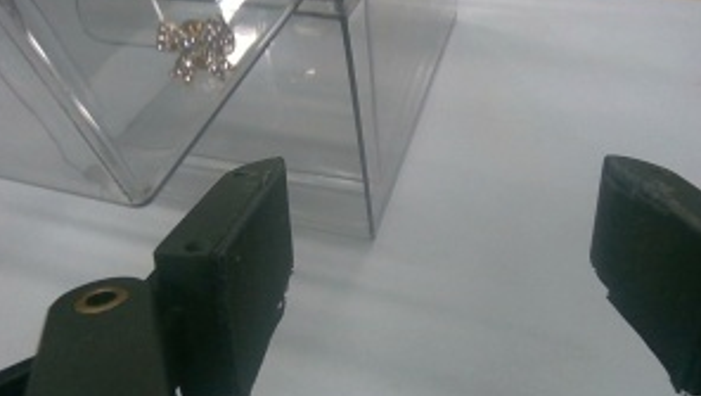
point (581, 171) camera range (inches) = 9.6
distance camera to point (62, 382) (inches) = 2.3
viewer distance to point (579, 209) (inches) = 9.1
